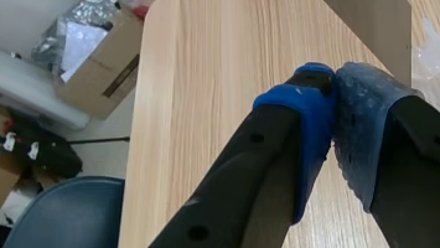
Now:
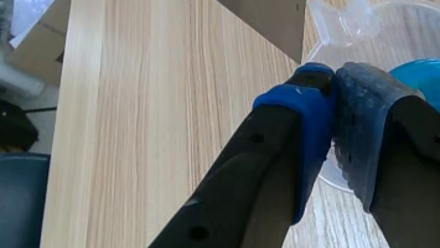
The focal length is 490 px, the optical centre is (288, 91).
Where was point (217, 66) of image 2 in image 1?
hidden
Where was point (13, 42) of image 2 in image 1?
[63, 76]
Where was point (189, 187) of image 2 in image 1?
hidden
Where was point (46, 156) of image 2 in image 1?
[120, 181]
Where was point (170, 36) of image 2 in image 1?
[240, 71]
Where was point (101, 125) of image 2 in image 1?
[174, 152]
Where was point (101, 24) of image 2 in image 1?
[171, 59]
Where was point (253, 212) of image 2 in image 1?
on the gripper
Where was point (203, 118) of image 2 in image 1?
hidden
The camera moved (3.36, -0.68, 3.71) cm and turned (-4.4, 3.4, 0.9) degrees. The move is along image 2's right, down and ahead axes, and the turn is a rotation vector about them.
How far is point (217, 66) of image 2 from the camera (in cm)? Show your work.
Same point in image 1: hidden, so can't triangulate
Depth ~ 42.1 cm
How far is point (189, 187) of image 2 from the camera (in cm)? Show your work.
Same point in image 1: hidden, so can't triangulate
Depth ~ 38.6 cm
